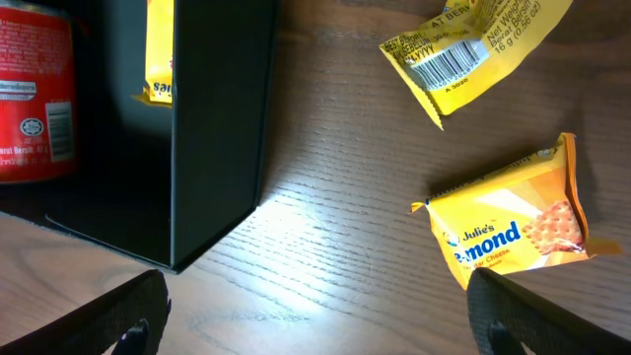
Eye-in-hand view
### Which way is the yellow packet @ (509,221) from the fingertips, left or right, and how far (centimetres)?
My estimate is 9.1 cm right.

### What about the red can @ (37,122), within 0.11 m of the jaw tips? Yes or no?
no

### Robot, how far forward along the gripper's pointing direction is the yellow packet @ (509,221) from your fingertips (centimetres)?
5.4 cm or so.

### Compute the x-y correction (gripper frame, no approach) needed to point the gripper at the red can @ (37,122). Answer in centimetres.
The gripper should go 16.5 cm left and 2.1 cm up.

